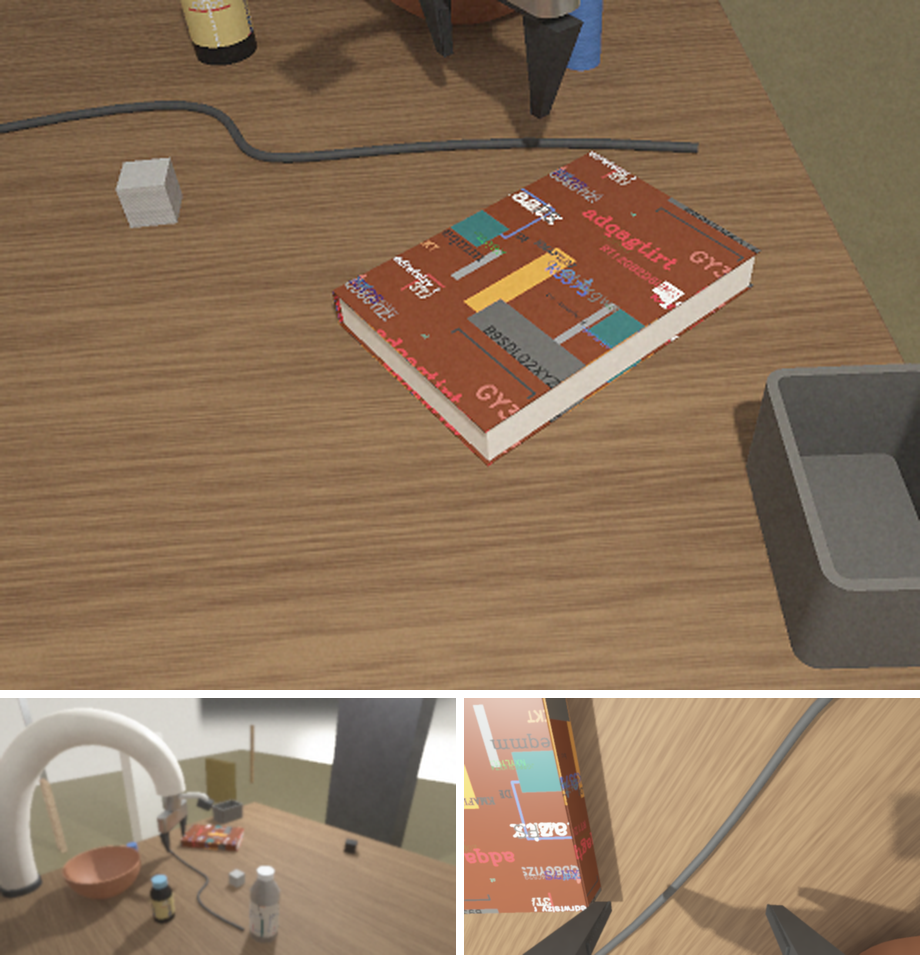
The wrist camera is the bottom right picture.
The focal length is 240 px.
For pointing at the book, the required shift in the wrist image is up.
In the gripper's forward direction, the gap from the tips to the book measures 0.023 m.
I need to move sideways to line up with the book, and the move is 0.098 m to the left.
